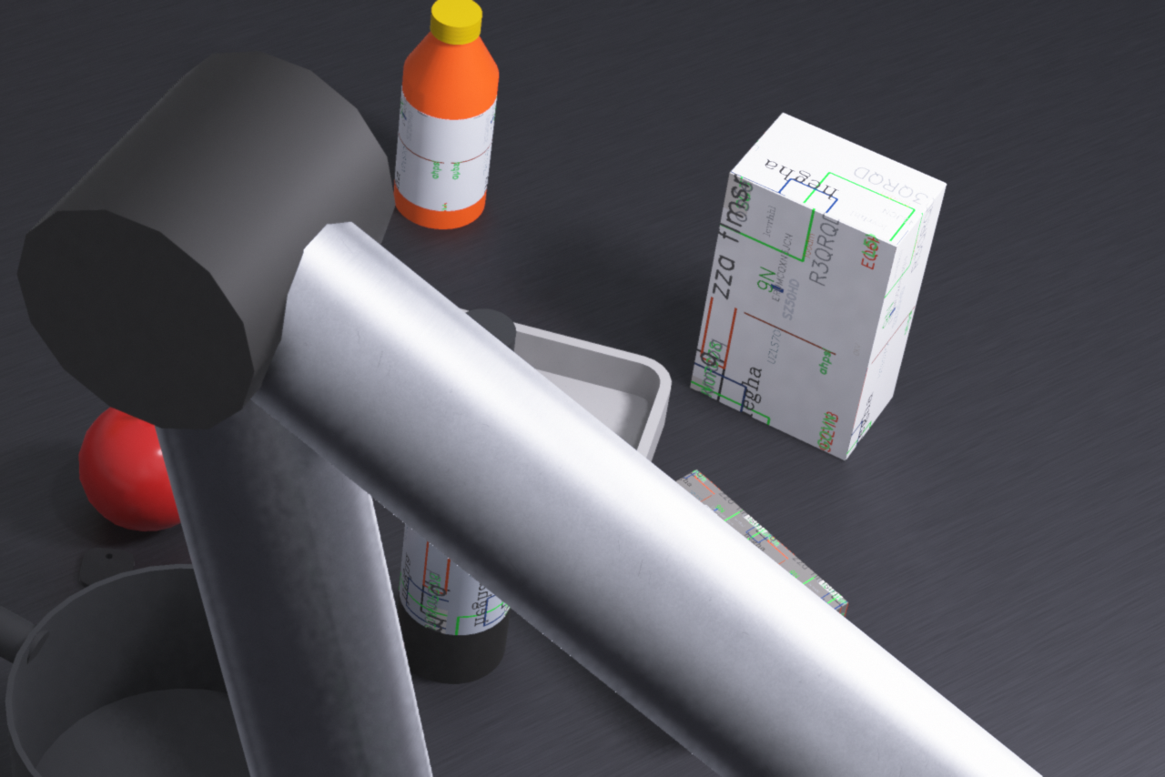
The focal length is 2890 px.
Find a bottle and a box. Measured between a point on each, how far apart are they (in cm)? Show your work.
Bottle: pixel (446, 121), depth ≈ 173.6 cm
Box: pixel (815, 284), depth ≈ 161.7 cm
Gap across the image ≈ 23.5 cm
Depth gap = 173.6 - 161.7 = 11.9 cm
Straight-line distance = sqrt(gap across the image^2 + depth gap^2) = sqrt(23.5^2 + 11.9^2) = 26.3 cm
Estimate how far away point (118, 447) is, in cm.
154.7
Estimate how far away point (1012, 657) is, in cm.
159.1
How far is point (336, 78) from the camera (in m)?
1.891
